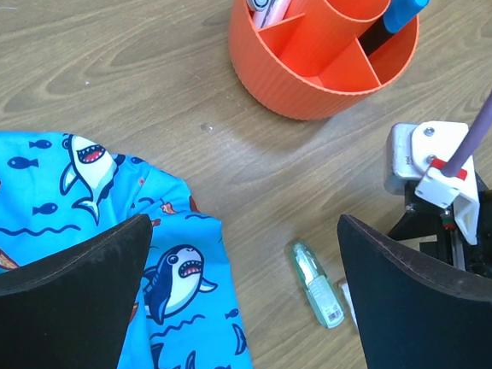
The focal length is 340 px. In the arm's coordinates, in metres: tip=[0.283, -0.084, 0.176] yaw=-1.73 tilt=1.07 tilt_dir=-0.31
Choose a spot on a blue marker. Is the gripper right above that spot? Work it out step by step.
Blue marker: pixel (407, 2)
Spot straight below the gripper: (211, 229)
Gap right in the picture ≈ 0.124 m
Gap up in the picture ≈ 0.155 m
Picture right, in the arm's axes = (cos(yaw), sin(yaw)) = (cos(-1.73), sin(-1.73)) = (-0.159, -0.987)
Picture up, in the arm's axes = (-sin(yaw), cos(yaw)) = (0.987, -0.159)
Move = gap right × picture right + gap up × picture up = 0.124 × (-0.159, -0.987) + 0.155 × (0.987, -0.159) = (0.133, -0.147) m
Goal = tip + move = (0.283, -0.084) + (0.133, -0.147) = (0.416, -0.231) m
Distance to move = √(0.133² + (-0.147)²) = 0.198 m
Lined up (within 0.02 m)? 0.198 ≥ 0.02, so no
